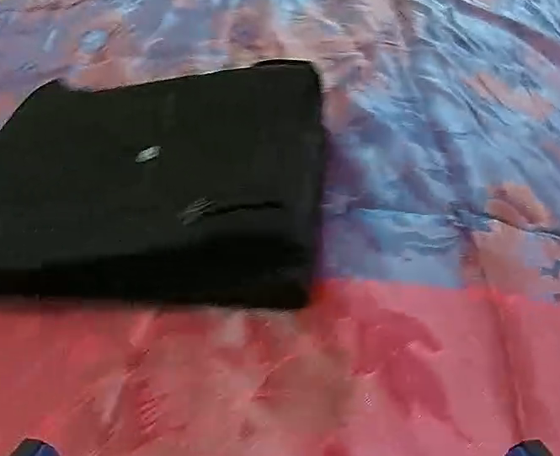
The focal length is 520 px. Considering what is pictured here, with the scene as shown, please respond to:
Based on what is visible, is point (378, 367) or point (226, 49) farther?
point (226, 49)

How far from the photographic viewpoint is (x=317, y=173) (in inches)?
14.60

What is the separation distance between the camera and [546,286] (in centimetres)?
33.8

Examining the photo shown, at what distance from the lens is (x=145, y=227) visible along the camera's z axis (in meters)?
0.335

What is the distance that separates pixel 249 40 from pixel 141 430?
0.488 m

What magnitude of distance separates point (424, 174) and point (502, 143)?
3.79 inches

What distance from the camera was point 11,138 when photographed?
1.436 feet

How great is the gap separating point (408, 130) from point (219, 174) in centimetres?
20.3

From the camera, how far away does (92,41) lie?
0.663m

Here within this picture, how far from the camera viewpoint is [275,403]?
0.294m

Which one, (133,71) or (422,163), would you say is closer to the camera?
(422,163)

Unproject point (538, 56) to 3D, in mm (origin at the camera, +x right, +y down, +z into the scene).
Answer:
(325, -227, 578)

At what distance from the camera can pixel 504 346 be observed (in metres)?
0.308

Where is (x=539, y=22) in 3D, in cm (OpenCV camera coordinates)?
(38.1, -31.7, 66.1)

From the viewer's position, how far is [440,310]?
33.2 cm

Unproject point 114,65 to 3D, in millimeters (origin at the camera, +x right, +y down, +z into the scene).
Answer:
(-202, -205, 600)

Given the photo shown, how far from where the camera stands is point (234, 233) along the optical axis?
0.321 m

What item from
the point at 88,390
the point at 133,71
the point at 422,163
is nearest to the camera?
the point at 88,390

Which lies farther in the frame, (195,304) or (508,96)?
(508,96)

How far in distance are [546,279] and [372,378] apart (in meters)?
0.154

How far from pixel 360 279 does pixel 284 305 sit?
0.059 m

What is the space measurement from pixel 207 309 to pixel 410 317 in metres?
0.135

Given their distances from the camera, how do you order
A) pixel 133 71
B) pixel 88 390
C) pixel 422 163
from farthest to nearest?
pixel 133 71
pixel 422 163
pixel 88 390
